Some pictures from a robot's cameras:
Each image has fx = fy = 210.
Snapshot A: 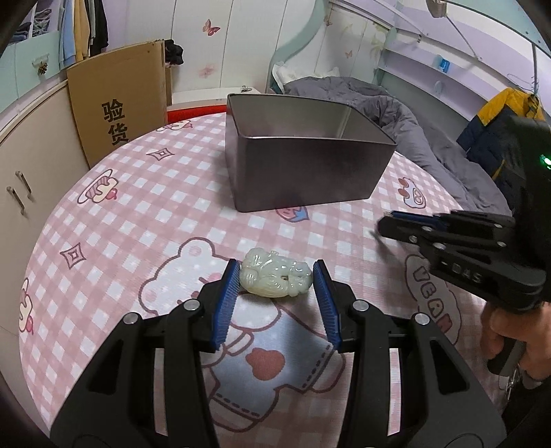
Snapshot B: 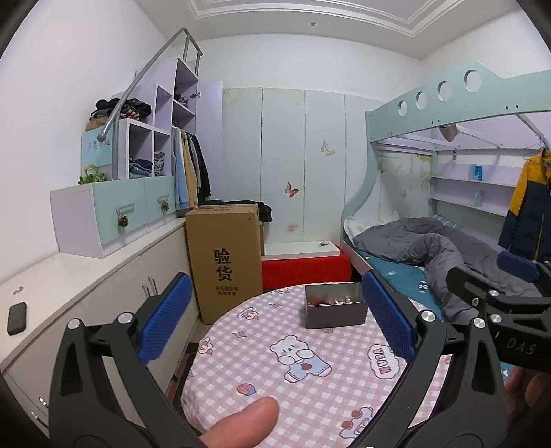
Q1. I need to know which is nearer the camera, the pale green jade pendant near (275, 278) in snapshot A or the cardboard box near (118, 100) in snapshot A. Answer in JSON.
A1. {"value": "pale green jade pendant"}

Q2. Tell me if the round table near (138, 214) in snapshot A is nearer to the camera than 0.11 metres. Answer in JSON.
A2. {"value": false}

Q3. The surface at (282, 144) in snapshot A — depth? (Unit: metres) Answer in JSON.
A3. {"value_m": 0.131}

